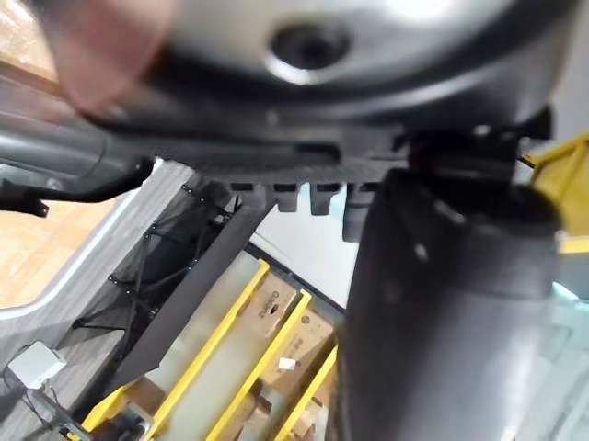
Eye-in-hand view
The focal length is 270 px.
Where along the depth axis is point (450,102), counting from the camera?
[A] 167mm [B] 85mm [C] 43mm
[C] 43mm
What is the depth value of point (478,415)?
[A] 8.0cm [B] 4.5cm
[B] 4.5cm
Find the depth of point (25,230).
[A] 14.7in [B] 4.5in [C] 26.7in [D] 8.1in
[A] 14.7in
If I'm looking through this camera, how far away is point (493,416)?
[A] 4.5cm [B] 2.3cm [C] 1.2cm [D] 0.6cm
[A] 4.5cm
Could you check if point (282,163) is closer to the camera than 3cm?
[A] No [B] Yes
[A] No
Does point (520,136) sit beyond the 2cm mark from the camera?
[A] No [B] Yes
[B] Yes
